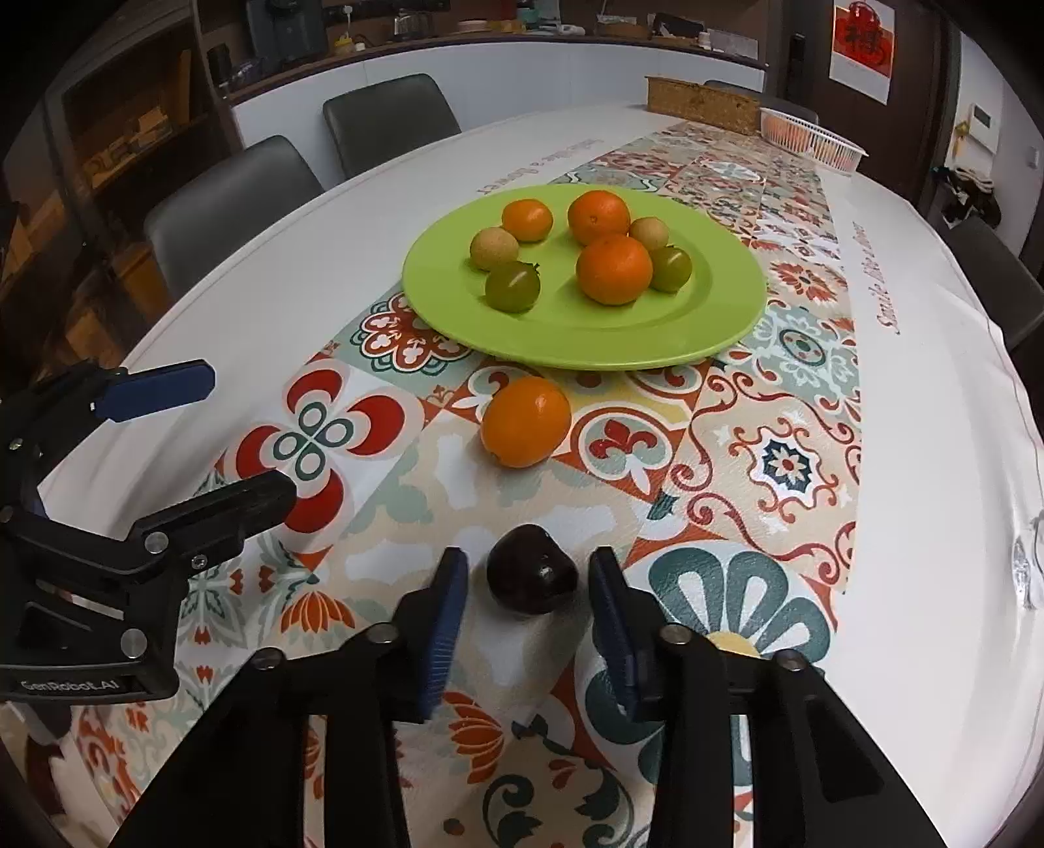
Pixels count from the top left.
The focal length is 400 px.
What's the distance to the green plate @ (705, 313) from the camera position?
18.5 cm.
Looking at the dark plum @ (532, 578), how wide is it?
2.6 cm.
